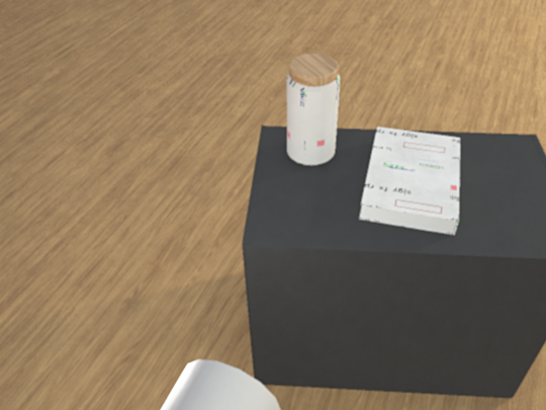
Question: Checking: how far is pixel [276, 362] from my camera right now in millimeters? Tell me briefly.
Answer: 871 mm or so.

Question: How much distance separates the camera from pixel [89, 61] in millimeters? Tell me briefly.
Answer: 1767 mm, roughly.

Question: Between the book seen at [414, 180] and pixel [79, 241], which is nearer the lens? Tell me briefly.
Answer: The book seen at [414, 180] is nearer.

